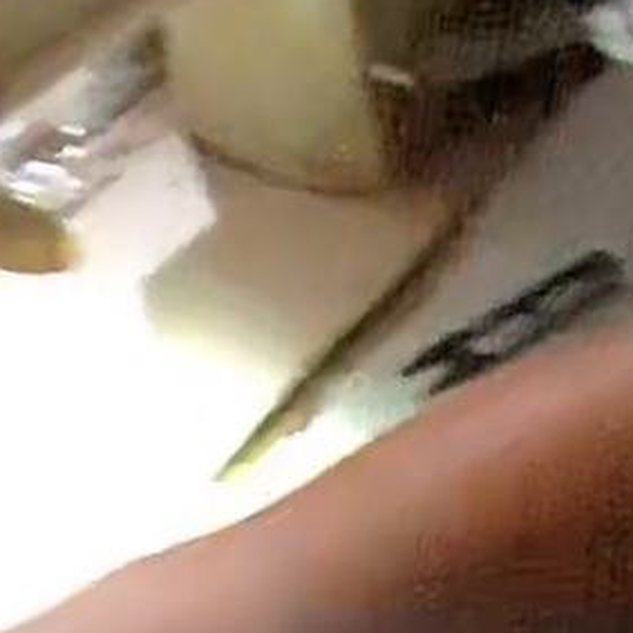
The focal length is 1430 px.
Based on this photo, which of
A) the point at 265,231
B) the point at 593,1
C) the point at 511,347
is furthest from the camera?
the point at 593,1

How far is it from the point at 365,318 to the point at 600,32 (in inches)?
8.35

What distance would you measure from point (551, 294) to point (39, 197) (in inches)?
9.44

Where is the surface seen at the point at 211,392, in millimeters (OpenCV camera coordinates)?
(-44, 32, 603)

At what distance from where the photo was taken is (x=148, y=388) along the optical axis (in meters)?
0.59

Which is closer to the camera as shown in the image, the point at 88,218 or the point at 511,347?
the point at 511,347

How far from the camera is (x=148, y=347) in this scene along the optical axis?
0.59m

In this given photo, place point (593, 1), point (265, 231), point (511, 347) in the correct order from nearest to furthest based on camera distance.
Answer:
point (511, 347), point (265, 231), point (593, 1)

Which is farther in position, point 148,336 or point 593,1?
point 593,1

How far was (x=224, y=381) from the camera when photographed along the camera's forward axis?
0.60 m

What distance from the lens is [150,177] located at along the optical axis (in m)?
0.65

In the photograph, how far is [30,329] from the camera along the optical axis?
58.4 centimetres

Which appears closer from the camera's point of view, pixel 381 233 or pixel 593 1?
pixel 381 233

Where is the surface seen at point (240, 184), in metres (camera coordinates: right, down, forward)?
(-0.033, -0.057, 0.641)

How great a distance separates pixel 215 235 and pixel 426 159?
0.10 metres

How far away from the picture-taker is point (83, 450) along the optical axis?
1.919ft

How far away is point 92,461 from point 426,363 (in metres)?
0.14

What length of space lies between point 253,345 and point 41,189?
134 millimetres

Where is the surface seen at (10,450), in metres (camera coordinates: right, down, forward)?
(-0.121, 0.053, 0.574)

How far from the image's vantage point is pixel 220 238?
2.020 feet

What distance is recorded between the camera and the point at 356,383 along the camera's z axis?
1.801 ft

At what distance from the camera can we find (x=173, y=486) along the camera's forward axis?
589 mm

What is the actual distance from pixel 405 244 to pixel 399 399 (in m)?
0.09
